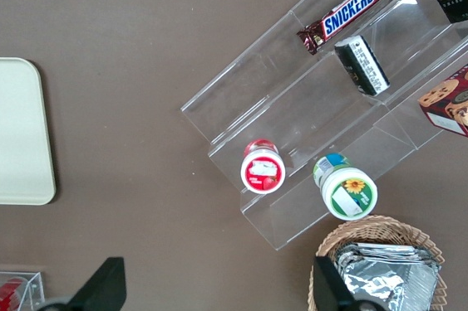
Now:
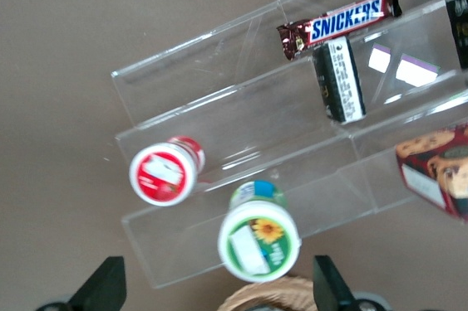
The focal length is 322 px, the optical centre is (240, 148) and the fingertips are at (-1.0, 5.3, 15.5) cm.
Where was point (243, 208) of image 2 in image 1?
[334, 177]
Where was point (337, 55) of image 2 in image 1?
[357, 49]
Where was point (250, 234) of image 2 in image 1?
[344, 191]
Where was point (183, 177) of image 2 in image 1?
[278, 169]
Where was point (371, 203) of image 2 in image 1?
[412, 145]
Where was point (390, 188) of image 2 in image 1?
[422, 129]
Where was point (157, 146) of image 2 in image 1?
[253, 154]
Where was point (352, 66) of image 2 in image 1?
[370, 53]
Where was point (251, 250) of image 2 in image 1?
[348, 200]
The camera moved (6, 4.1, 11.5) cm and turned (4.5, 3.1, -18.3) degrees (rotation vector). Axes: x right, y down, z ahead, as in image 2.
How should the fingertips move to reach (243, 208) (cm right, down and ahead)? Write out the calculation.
In image 1: (334, 177)
Lens distortion: small
With the camera's turn undone = (334, 177) rotated by (-4.5, -3.1, 18.3) degrees = (299, 227)
Disparity in x = 299 - 243 = 56 px
Pixels from centre = 299 - 240 = 59 px
Depth = (focal length · move right - pixels from centre · move ahead) / disparity = (322 · 6 - 59 · 11.5) / 56 = (1932 - 678.5) / 56 = 1253.5 / 56 = 22.4 cm
Right of the camera = (x - centre x) · depth / focal length = (243 - 240) · 22.4 / 322 = 0.2 cm
Down from the camera = (y - centre y) · depth / focal length = (208 - 148) · 22.4 / 322 = 4.2 cm
From the fingertips = (right, down, depth) - fingertips = (0.2, 4.2, 22.4) - (-1.0, 5.3, 15.5) = (1.2, -1.1, 6.9) cm
Between the fingers? no
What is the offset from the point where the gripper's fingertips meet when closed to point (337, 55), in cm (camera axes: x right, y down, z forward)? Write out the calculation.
In image 1: (357, 49)
Lens distortion: small
With the camera's turn undone = (357, 49) rotated by (-4.5, -3.1, 18.3) degrees = (356, 115)
Disparity in y = 115 - 55 = 60 px
Pixels from centre = 115 - 148 = -33 px
Depth = (focal length · move down - pixels from centre · move ahead) / disparity = (322 · 4.1 - (-33) · 11.5) / 60 = (1320.2 - (-379.5)) / 60 = 1699.7 / 60 = 28.3 cm
Right of the camera = (x - centre x) · depth / focal length = (337 - 240) · 28.3 / 322 = 8.5 cm
Down from the camera = (y - centre y) · depth / focal length = (55 - 148) · 28.3 / 322 = -8.2 cm
From the fingertips = (right, down, depth) - fingertips = (8.5, -8.2, 28.3) - (-1.0, 5.3, 15.5) = (9.5, -13.5, 12.8) cm
Between the fingers? no
